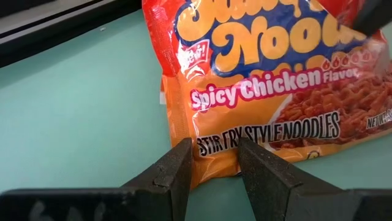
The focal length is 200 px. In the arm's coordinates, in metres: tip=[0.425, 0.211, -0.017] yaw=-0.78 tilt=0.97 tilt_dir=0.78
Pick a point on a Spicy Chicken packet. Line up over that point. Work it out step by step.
Spicy Chicken packet: at (269, 80)
Where the gripper would land: (216, 146)
Gap right in the picture ≈ 0.030 m
Gap up in the picture ≈ 0.030 m
Picture right, in the arm's axes = (cos(yaw), sin(yaw)) = (cos(-0.78), sin(-0.78)) = (0.711, -0.703)
Picture up, in the arm's axes = (-sin(yaw), cos(yaw)) = (0.703, 0.711)
Move = gap right · picture right + gap up · picture up = 0.030 · (0.711, -0.703) + 0.030 · (0.703, 0.711) = (0.042, 0.000) m
New position = tip + move = (0.425, 0.211) + (0.042, 0.000) = (0.467, 0.211) m
Distance to move = √(0.042² + 0.000²) = 0.042 m
Lined up before the move (within 0.02 m)? 0.042 ≥ 0.02, so no
